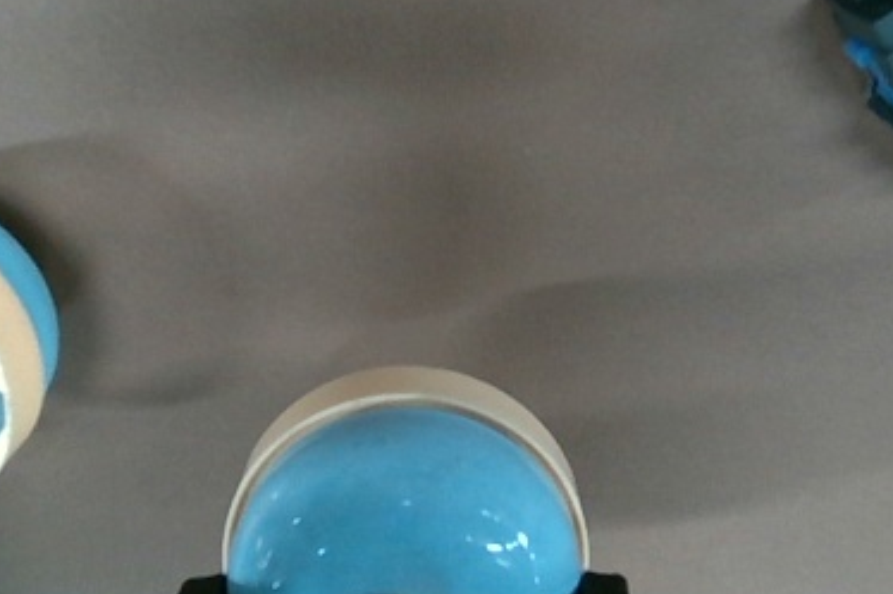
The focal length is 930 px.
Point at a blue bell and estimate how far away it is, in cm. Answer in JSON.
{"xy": [409, 585], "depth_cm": 13.4}
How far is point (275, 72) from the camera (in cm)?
17.6
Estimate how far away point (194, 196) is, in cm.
18.9
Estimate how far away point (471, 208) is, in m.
0.185
